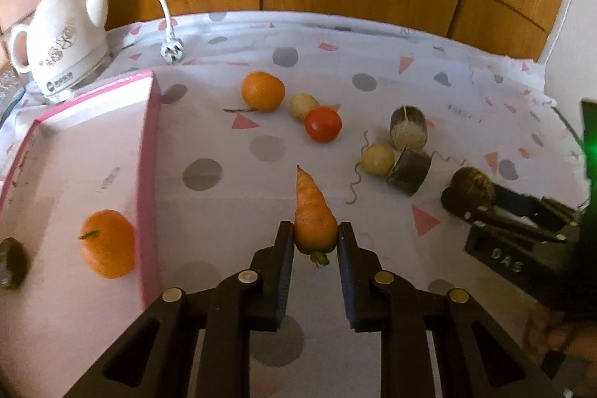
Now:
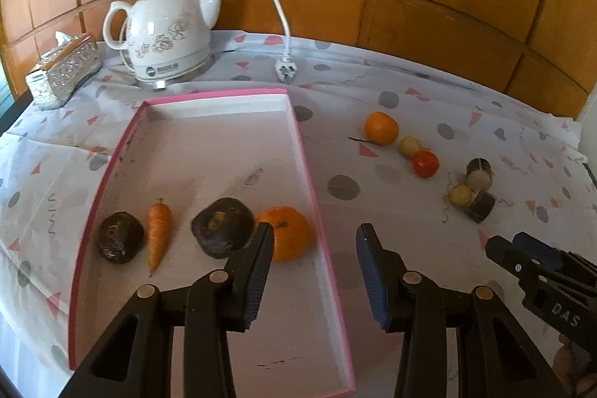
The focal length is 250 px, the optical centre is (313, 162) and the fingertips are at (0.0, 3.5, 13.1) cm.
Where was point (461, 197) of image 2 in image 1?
[377, 162]
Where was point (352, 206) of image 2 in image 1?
[205, 198]
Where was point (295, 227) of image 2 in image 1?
[103, 236]
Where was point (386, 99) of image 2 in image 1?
[281, 56]
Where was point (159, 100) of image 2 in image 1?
[46, 114]
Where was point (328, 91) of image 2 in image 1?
[211, 62]
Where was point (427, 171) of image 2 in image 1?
[325, 135]
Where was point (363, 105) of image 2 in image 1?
[248, 68]
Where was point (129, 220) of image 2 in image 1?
[10, 246]
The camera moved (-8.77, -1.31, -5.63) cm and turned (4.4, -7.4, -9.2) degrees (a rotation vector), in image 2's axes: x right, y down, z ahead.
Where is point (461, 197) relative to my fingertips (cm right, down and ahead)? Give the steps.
Same point in image 1: (377, 162)
Lens distortion: too large to triangulate
Estimated depth ≈ 22.8 cm
Right of the camera ≈ 15.6 cm
Down from the camera ≈ 3.7 cm
Offset = (right, down, depth) − fingertips = (15.6, 3.7, 22.8) − (0.0, 3.5, 13.1) = (15.6, 0.2, 9.7) cm
Is that point where the fingertips would close? no
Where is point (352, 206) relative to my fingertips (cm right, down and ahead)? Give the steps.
Same point in image 1: (205, 198)
Lens distortion: small
Without the rotation = (205, 198) rotated by (-4.4, 7.4, 9.2) degrees = (235, 201)
Disparity in x = 235 − 352 = -117 px
Pixels from centre = 235 − 313 = -78 px
Depth = (focal length × move right − pixels from centre × move ahead) ÷ disparity = (250 × (-8.77) − (-78) × (-5.63)) ÷ (-117) = (-2192.5 − 439.14) ÷ (-117) = -2631.64 ÷ (-117) = 22.5 cm
Right of the camera ≈ 3.6 cm
Down from the camera ≈ 4.1 cm
Offset = (right, down, depth) − fingertips = (3.6, 4.1, 22.5) − (0.0, 3.5, 13.1) = (3.6, 0.6, 9.4) cm
Is that point where the fingertips would close? no
